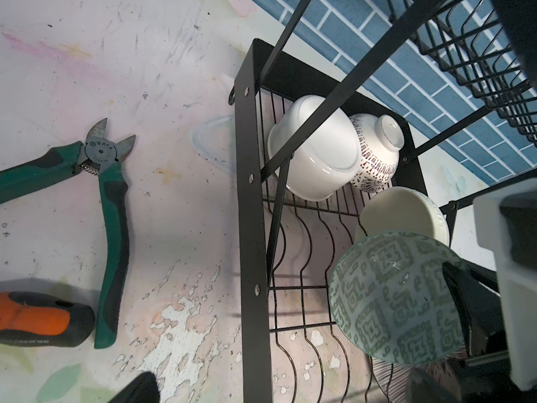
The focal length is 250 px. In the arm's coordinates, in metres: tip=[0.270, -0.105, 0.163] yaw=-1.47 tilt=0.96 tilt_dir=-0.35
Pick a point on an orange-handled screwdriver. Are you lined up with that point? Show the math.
Orange-handled screwdriver: at (23, 319)
Going straight down, the gripper lands at: (180, 357)
Gap right in the image ≈ -0.101 m
Gap up in the image ≈ 0.025 m
Image right, in the arm's axes = (cos(yaw), sin(yaw)) = (cos(-1.47), sin(-1.47)) = (0.101, -0.995)
Image up, in the arm's axes = (-sin(yaw), cos(yaw)) = (0.995, 0.101)
Move = gap right × image right + gap up × image up = -0.101 × (0.101, -0.995) + 0.025 × (0.995, 0.101) = (0.015, 0.103) m
Goal = tip + move = (0.270, -0.105) + (0.015, 0.103) = (0.285, -0.002) m
Distance to move = √(0.015² + 0.103²) = 0.104 m
Lined up (within 0.02 m)? 0.104 ≥ 0.02, so no
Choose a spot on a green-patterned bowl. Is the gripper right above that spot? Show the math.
Green-patterned bowl: at (390, 299)
Going straight down, the gripper lands at: (180, 357)
Gap right in the image ≈ 0.185 m
Gap up in the image ≈ 0.048 m
Image right, in the arm's axes = (cos(yaw), sin(yaw)) = (cos(-1.47), sin(-1.47)) = (0.101, -0.995)
Image up, in the arm's axes = (-sin(yaw), cos(yaw)) = (0.995, 0.101)
Move = gap right × image right + gap up × image up = 0.185 × (0.101, -0.995) + 0.048 × (0.995, 0.101) = (0.066, -0.179) m
Goal = tip + move = (0.270, -0.105) + (0.066, -0.179) = (0.336, -0.284) m
Distance to move = √(0.066² + (-0.179)²) = 0.191 m
Lined up (within 0.02 m)? 0.191 ≥ 0.02, so no
